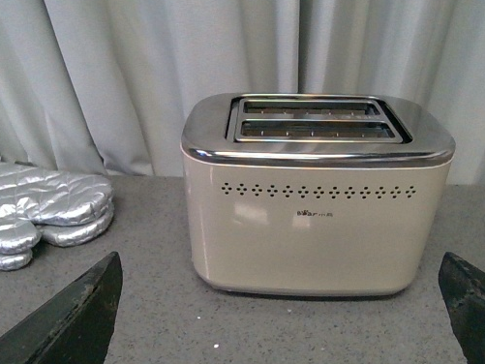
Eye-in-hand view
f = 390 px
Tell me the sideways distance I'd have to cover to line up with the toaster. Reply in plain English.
The TCP must translate sideways to align with the toaster, by 5.4 centimetres to the right.

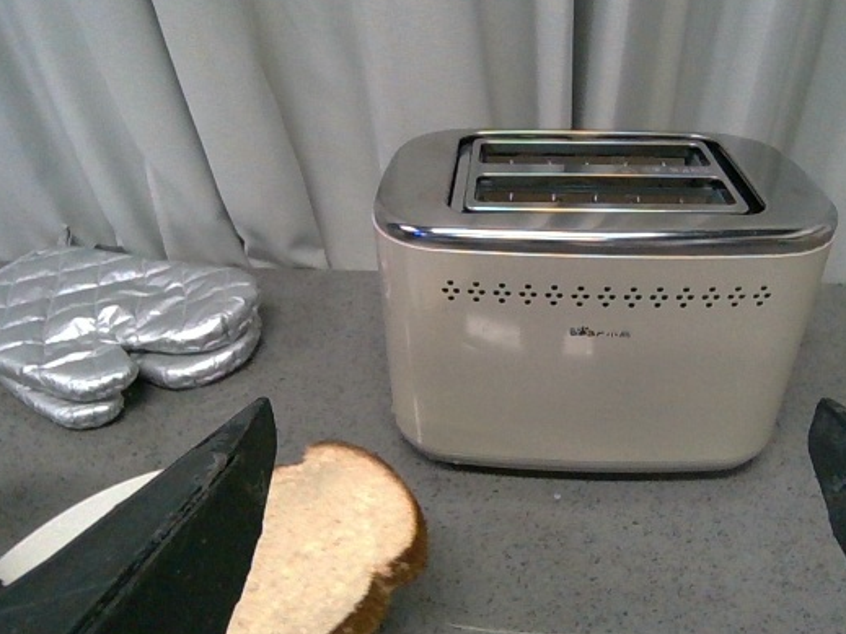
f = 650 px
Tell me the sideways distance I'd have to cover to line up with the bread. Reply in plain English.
The TCP must translate sideways to align with the bread, by 6.9 centimetres to the left.

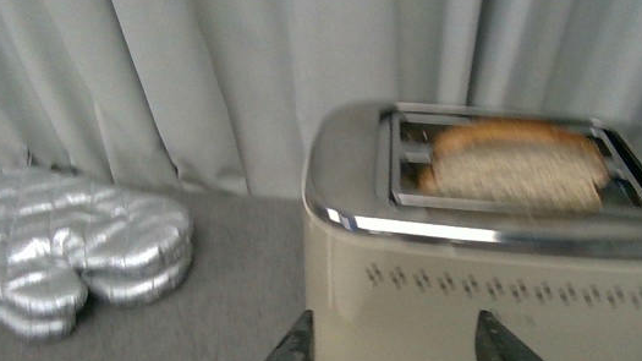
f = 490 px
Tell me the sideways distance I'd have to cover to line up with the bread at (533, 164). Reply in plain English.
The TCP must translate sideways to align with the bread at (533, 164), by 9.9 centimetres to the right.

